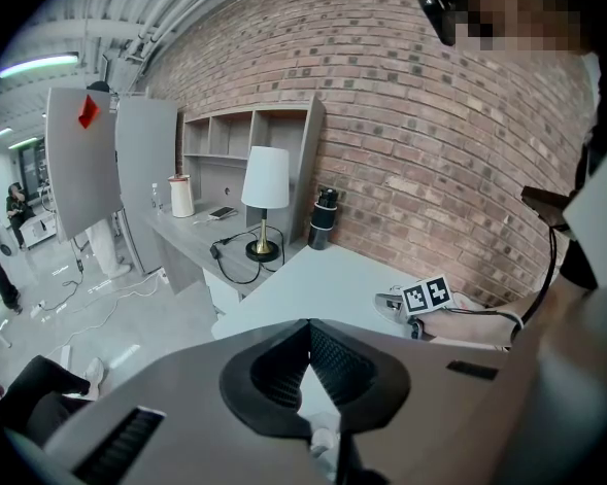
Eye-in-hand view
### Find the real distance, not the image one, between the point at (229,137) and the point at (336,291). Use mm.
About 975 mm

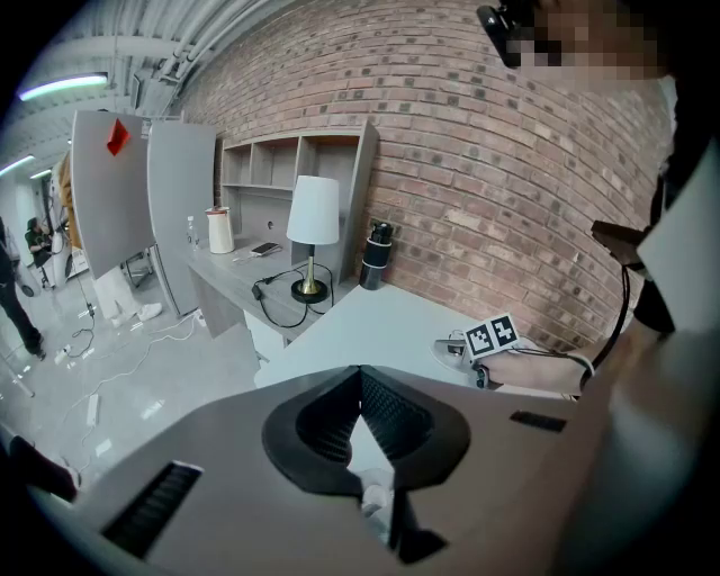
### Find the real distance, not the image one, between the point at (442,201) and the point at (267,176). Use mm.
About 841 mm

